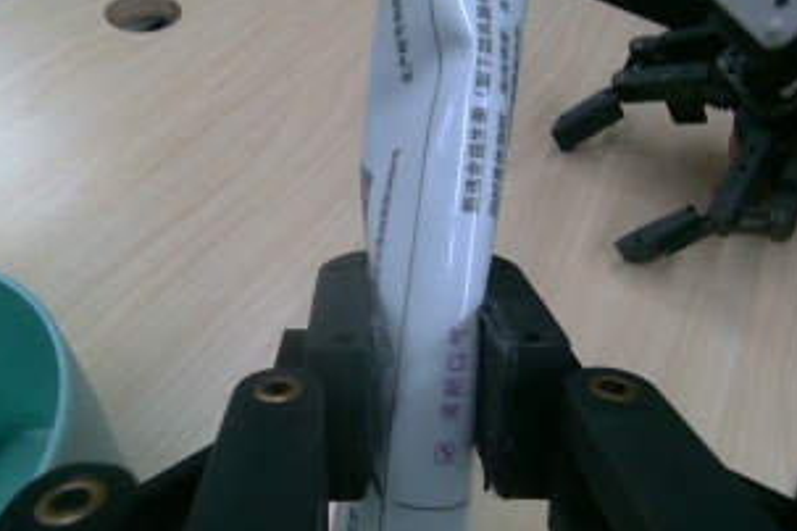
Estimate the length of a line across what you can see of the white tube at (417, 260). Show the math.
Physical size ~ 1.9 cm
Edges: (370, 256), (487, 268)
Size in pixels = sqrt((487 - 370)**2 + (268 - 256)**2) = 118 px
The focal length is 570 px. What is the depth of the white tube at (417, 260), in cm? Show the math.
Depth = focal length * physical size / size in pixels = 570 * 1.9 / 118 = 9.2 cm
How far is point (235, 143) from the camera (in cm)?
32.1
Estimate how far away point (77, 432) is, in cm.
12.2
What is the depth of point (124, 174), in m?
0.298
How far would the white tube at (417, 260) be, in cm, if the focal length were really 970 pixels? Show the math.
Depth = focal length * physical size / size in pixels = 970 * 1.9 / 118 = 15.6 cm
